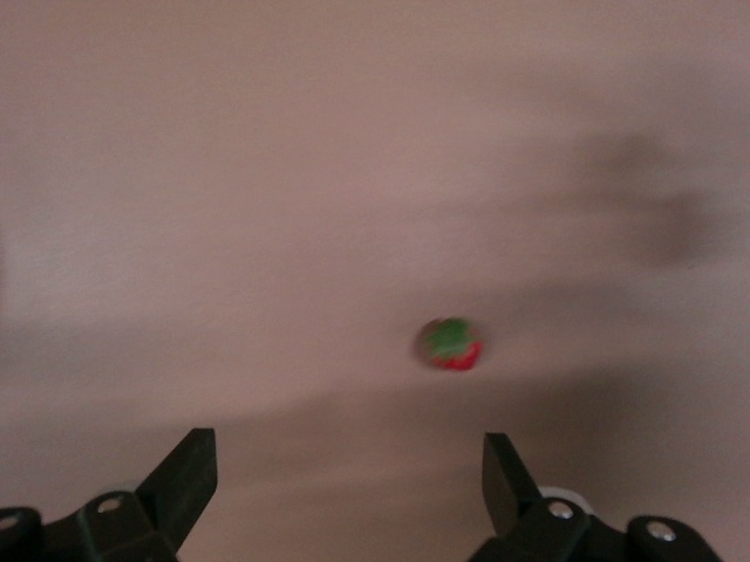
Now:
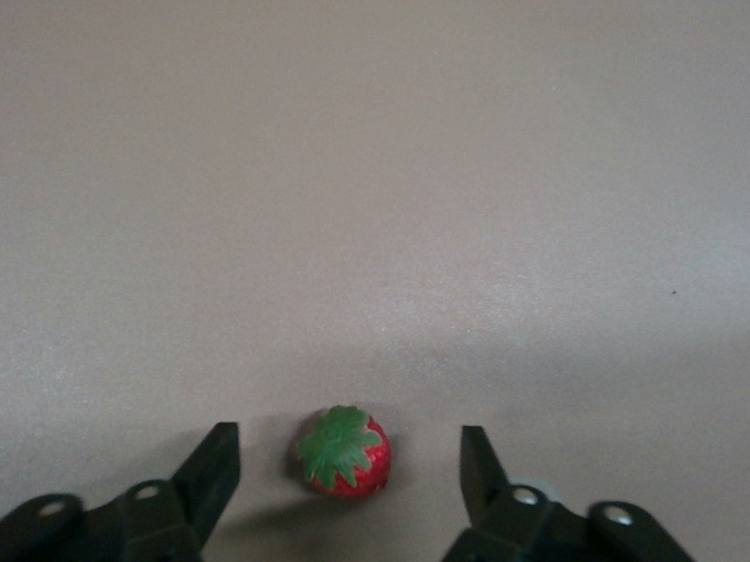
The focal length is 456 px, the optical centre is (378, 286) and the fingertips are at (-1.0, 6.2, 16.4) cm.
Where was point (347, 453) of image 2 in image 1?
[454, 346]
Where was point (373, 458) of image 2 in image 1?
[472, 349]
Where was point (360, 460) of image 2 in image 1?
[463, 350]
